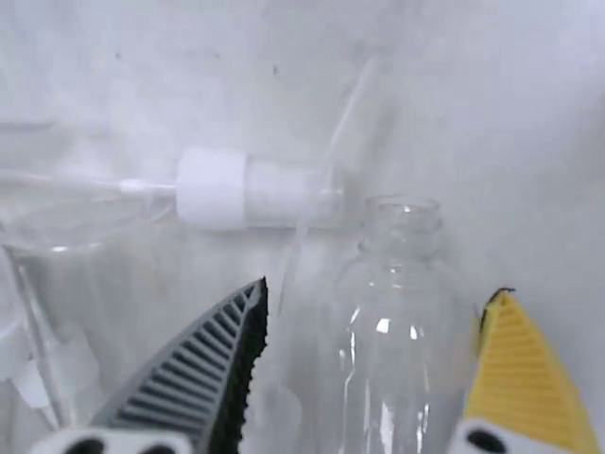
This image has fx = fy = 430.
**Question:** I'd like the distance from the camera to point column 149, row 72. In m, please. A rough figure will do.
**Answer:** 0.14

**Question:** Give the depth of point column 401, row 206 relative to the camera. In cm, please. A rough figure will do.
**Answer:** 14

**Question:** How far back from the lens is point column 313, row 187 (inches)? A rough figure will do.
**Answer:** 5

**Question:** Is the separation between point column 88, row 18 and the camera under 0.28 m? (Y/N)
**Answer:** Y

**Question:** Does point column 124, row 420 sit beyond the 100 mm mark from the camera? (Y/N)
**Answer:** N

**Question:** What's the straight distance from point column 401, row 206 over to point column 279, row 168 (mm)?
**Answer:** 41

